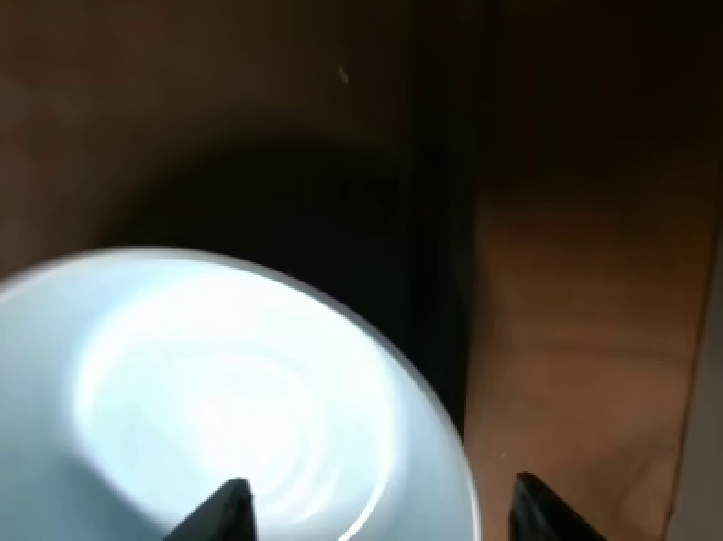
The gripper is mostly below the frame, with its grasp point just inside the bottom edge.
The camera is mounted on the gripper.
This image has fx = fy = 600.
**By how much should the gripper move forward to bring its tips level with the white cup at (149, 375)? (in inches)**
2.3 in.

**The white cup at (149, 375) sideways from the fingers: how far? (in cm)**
Left: 5.7 cm.

